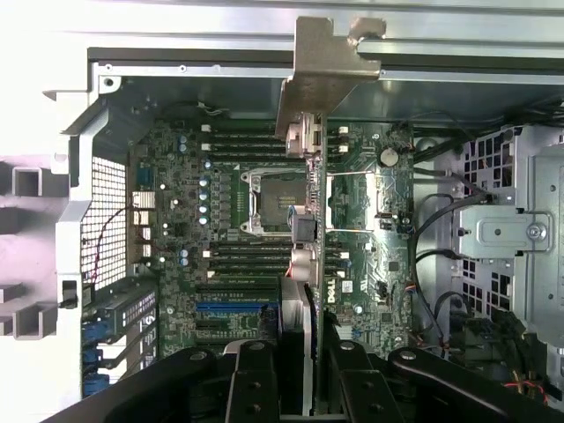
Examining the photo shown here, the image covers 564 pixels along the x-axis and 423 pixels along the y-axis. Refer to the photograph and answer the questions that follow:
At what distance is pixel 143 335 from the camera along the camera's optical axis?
33.9cm

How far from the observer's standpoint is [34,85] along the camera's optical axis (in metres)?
0.396

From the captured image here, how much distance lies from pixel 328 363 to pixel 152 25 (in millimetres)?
426

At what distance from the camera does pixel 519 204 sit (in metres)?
0.314

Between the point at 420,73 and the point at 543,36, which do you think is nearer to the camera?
the point at 420,73

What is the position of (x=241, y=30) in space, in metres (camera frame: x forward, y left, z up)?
(0.398, 0.045, 0.214)

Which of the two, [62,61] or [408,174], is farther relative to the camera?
[408,174]

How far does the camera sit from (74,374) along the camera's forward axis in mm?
234

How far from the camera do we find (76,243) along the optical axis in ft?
0.763

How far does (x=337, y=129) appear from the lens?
0.379 metres

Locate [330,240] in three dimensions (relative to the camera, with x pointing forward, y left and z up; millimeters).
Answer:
(387, -55, -27)

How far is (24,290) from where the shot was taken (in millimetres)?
392

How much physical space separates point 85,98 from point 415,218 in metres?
0.338

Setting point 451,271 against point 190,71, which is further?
point 451,271

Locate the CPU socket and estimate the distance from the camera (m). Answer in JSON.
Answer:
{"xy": [269, 201], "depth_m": 0.383}

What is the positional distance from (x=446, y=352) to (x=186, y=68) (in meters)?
0.358

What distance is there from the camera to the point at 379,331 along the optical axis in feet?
1.281

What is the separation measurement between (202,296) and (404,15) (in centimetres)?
40.0
